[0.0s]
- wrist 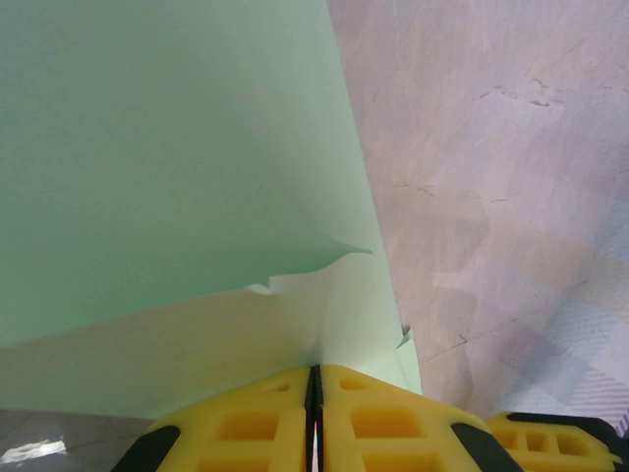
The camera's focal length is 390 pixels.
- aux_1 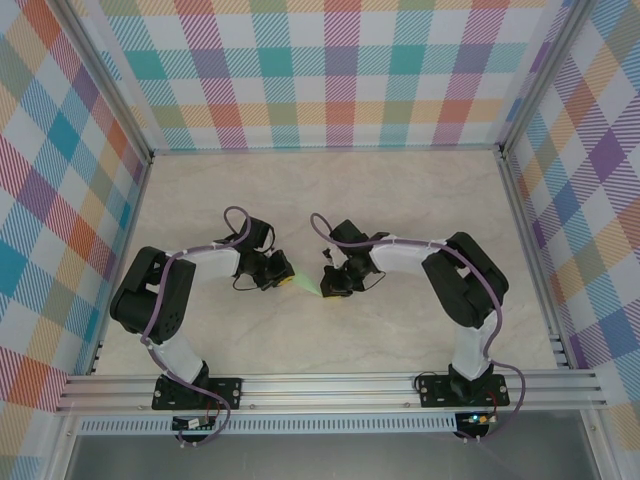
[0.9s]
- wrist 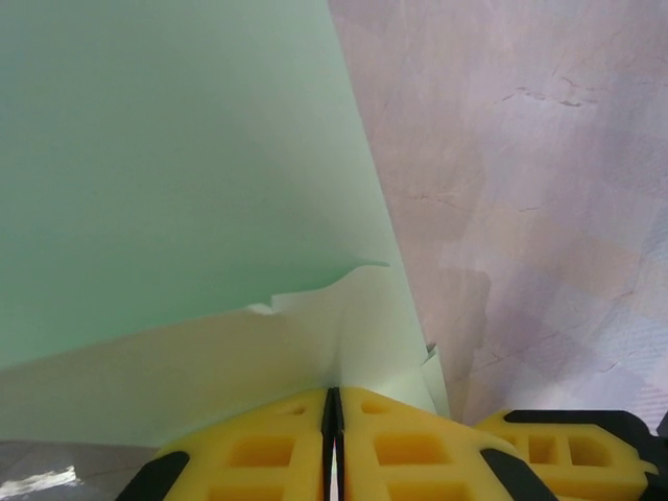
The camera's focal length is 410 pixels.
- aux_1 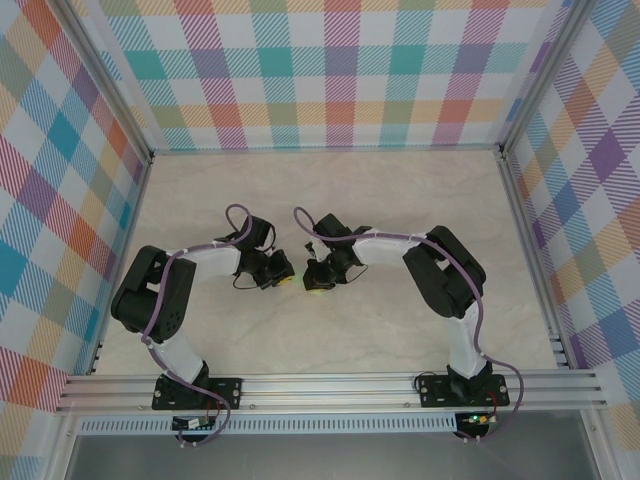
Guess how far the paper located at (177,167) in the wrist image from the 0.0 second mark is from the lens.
55 mm.
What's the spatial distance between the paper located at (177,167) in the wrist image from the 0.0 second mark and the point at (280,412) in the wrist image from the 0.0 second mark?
44 mm.
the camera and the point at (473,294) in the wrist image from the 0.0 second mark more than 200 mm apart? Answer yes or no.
No.
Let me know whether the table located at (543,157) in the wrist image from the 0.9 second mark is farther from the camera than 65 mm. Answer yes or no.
Yes.
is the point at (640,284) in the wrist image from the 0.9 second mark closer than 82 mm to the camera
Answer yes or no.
No.
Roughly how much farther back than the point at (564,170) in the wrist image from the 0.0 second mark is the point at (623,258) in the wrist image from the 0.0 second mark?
84 mm.
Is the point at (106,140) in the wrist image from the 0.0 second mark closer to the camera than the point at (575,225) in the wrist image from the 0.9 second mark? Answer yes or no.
Yes.
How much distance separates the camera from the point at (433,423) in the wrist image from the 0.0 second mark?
62 mm.
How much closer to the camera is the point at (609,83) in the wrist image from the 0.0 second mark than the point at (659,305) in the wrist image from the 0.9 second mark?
99 mm.
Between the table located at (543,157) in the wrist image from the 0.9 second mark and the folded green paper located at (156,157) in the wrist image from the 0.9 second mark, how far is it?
92 mm.
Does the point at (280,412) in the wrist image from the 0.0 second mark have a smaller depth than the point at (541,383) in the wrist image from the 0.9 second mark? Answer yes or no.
Yes.
